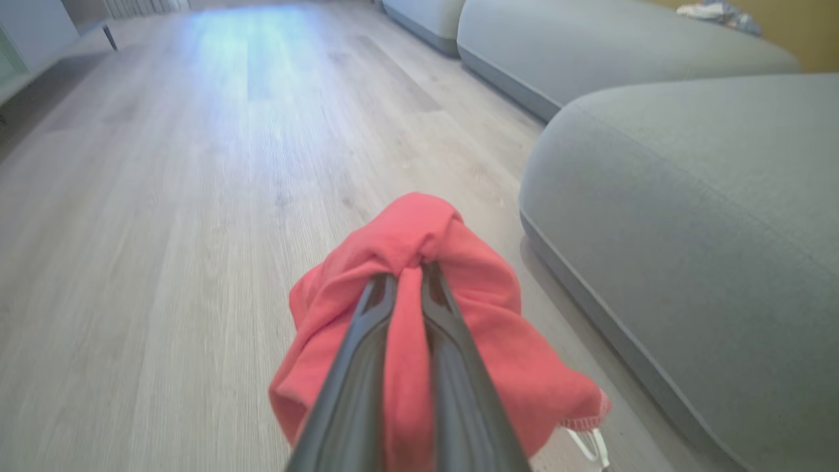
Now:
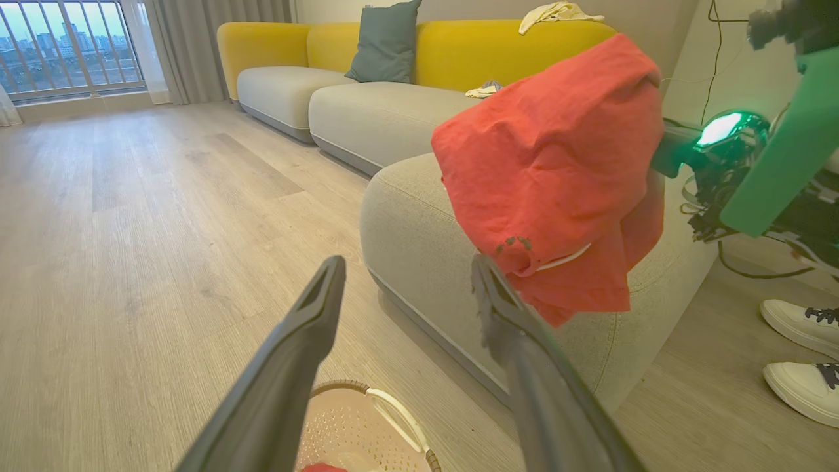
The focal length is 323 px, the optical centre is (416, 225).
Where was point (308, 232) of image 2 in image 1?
[446, 157]
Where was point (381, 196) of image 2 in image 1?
[580, 133]
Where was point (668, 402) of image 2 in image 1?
out of view
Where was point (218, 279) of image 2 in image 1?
[358, 190]
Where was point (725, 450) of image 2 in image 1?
out of view
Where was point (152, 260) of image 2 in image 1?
[299, 158]
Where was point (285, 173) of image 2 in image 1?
[423, 86]
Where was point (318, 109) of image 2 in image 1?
[472, 14]
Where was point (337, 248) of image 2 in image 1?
[477, 182]
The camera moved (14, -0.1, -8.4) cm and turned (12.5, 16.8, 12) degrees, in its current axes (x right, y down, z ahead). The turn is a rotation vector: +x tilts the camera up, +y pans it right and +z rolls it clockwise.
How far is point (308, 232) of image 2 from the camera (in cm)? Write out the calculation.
Match in image 1: (446, 157)
Lens distortion: small
Without the rotation = (446, 157) rotated by (-12.5, -16.8, -12) degrees = (344, 233)
Disparity in x = 344 - 308 = 36 px
Pixels from centre = 344 - 416 = -72 px
Depth = (focal length * move right - pixels from centre * move ahead) / disparity = (323 * 14 - (-72) * (-8.4)) / 36 = (4522 - 604.8) / 36 = 3917.2 / 36 = 108.8 cm
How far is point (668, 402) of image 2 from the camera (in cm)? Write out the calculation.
Match in image 1: out of view, so can't triangulate
Depth by eye ~ 60.7 cm
